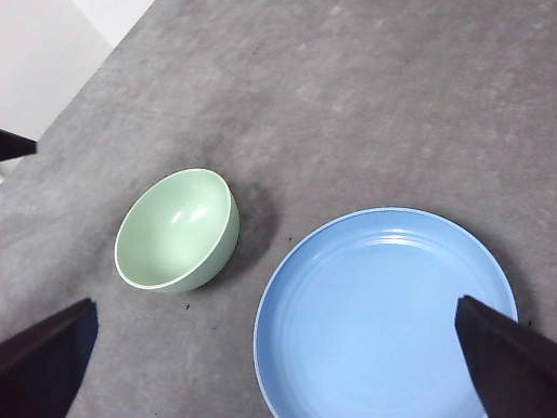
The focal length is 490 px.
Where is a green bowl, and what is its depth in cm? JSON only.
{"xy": [177, 235], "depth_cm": 54.5}
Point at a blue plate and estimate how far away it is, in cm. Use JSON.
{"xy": [362, 370], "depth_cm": 37.1}
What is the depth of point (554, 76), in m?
0.45
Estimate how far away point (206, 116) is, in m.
0.66
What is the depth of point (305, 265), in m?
0.43
